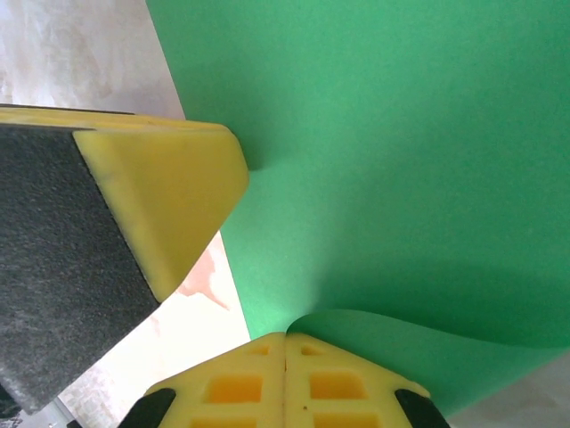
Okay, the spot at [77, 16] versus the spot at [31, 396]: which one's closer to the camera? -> I'd say the spot at [31, 396].
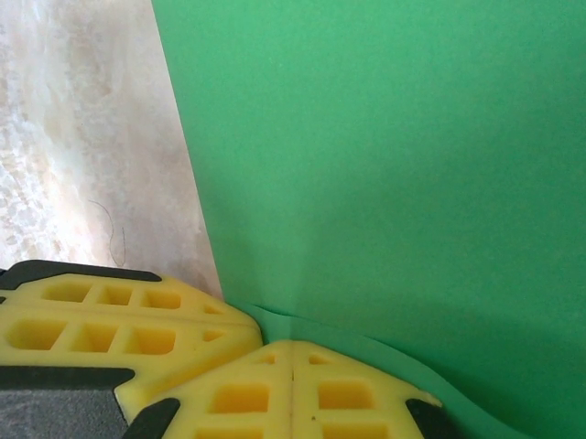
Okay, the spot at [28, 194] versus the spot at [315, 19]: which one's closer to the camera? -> I'd say the spot at [315, 19].
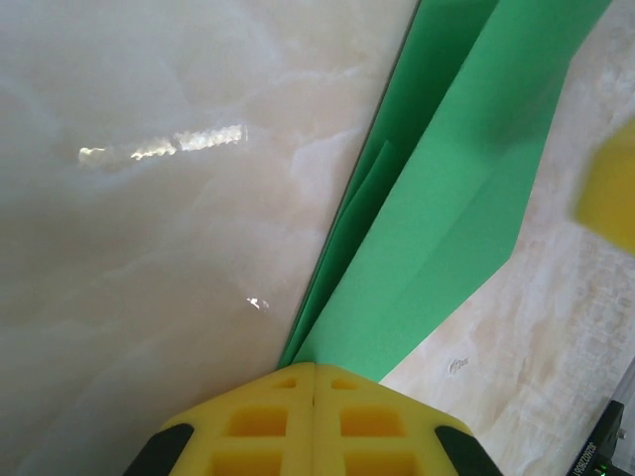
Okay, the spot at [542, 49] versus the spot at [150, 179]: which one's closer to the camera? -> I'd say the spot at [150, 179].
